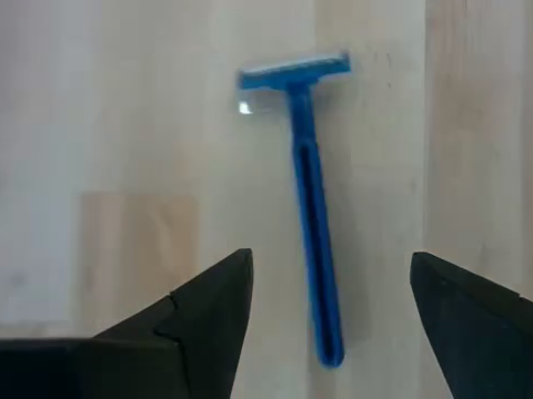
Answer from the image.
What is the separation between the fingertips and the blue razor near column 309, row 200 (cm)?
about 3.6 cm
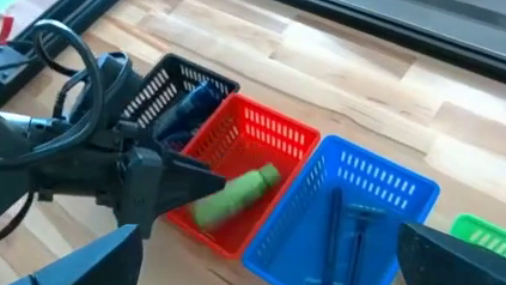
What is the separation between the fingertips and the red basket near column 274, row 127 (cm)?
about 31.8 cm
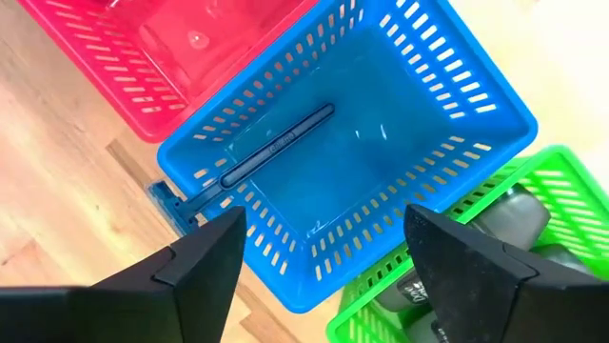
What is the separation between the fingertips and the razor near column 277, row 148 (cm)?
about 7.5 cm
